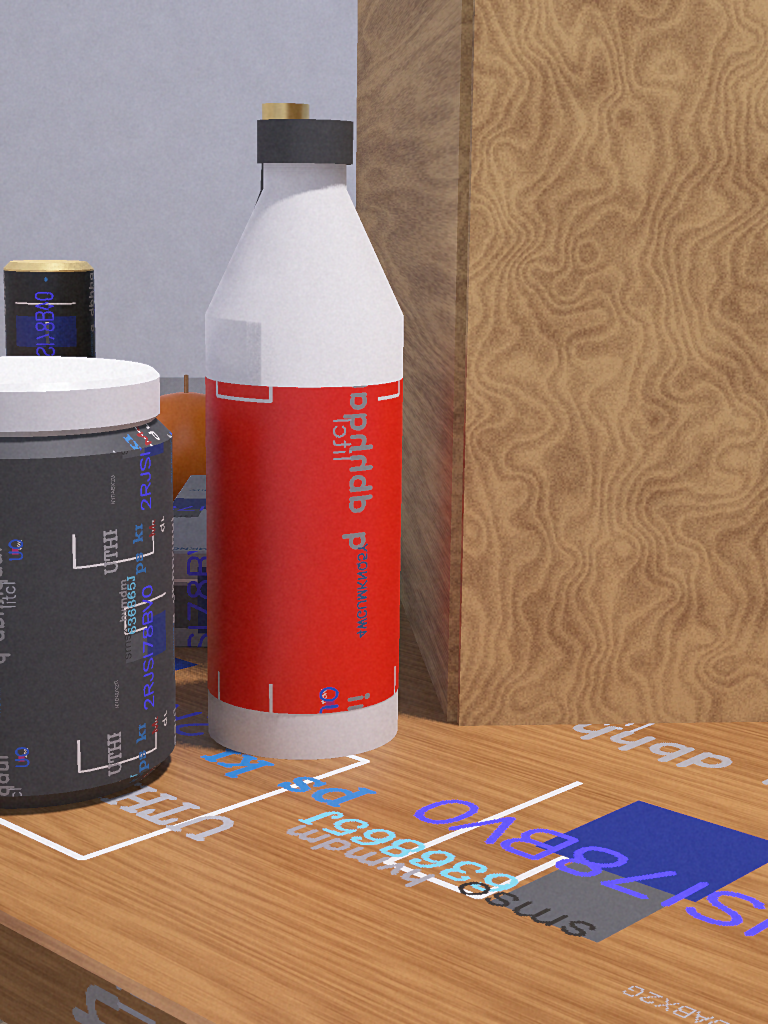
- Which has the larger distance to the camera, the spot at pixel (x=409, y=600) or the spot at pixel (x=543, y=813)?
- Looks like the spot at pixel (x=409, y=600).
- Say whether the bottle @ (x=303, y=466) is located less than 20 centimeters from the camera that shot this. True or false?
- False.
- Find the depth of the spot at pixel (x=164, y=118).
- Maybe 433.2 centimeters.
